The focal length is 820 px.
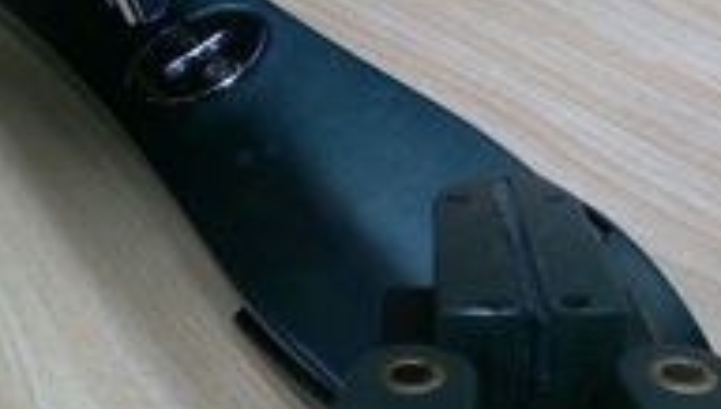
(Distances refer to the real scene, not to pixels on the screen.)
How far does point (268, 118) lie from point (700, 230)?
0.250ft

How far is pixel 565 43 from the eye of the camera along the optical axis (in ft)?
0.54

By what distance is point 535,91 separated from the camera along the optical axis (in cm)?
15.8

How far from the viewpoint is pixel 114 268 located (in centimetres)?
15.1

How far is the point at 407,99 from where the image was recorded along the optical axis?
0.14 meters

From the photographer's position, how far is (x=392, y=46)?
174 mm

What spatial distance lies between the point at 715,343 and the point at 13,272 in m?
0.12

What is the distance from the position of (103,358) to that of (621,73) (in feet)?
0.35

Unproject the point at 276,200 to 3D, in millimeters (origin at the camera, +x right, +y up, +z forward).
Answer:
(-13, 1, 135)

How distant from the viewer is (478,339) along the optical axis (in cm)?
6.5

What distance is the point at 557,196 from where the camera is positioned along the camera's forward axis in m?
0.08

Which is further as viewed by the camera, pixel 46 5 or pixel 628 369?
pixel 46 5

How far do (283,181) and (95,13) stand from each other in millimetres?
62

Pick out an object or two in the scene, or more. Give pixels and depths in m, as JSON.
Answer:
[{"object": "base plate", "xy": [291, 174], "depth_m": 0.136}, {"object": "small oval metal anvil", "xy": [200, 54], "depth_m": 0.157}]

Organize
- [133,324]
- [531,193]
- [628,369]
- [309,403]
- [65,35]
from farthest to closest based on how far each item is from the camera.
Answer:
[65,35], [133,324], [309,403], [531,193], [628,369]

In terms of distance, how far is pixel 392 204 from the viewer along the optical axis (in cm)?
12.0

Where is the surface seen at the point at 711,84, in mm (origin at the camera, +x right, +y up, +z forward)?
(67, 23, 150)

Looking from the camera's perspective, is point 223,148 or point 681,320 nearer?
point 681,320
